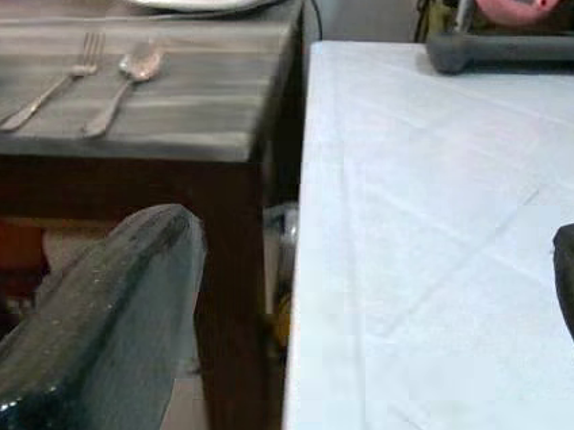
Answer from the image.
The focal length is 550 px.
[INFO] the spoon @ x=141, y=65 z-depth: 0.533 meters
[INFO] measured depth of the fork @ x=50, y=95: 0.497 meters
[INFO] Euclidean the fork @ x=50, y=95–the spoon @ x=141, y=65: 0.086 meters
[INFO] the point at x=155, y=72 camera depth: 0.531 meters
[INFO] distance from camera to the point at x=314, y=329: 0.244 meters
